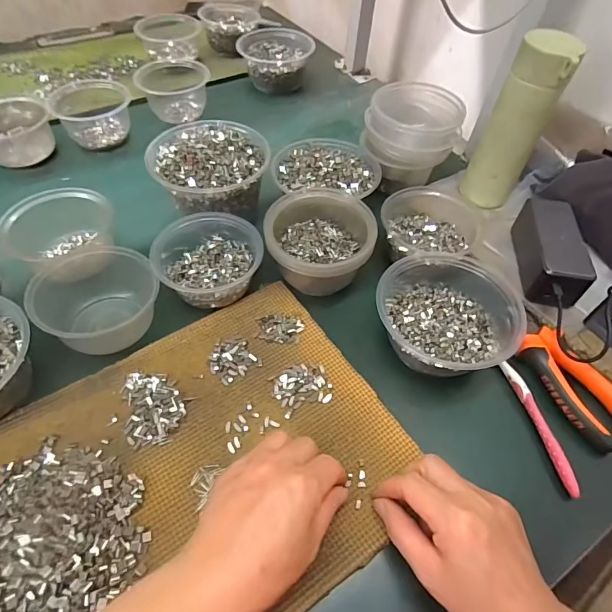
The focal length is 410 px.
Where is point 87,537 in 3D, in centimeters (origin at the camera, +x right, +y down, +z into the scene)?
(-16.0, 17.0, 30.2)

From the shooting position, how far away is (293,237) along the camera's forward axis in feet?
1.49

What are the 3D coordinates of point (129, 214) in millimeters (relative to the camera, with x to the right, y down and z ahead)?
(-237, -123, 553)

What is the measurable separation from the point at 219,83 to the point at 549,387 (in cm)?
71.8

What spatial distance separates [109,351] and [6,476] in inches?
4.99

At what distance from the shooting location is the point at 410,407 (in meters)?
0.42

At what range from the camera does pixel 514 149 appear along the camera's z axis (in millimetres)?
498

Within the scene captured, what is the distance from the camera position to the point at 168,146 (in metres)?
0.50

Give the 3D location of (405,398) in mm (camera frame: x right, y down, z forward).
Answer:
(103, 95, 426)

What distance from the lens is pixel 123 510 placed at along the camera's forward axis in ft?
1.04

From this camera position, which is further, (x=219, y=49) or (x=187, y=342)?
(x=219, y=49)

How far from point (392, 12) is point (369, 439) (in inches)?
31.11

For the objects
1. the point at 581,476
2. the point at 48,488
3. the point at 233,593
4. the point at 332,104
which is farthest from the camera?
the point at 332,104

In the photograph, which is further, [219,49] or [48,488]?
[219,49]

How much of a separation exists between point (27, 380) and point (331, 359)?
0.29 metres

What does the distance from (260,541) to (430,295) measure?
0.30 meters

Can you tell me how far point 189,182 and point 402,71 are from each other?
56.6cm

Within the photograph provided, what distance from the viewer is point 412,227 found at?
51.1 cm

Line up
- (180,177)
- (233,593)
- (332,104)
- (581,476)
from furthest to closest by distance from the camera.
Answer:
(332,104) → (180,177) → (581,476) → (233,593)

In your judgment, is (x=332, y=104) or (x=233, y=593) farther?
(x=332, y=104)

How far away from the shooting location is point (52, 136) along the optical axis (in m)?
0.61

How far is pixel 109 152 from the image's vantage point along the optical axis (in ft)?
2.02

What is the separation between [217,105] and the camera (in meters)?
0.70
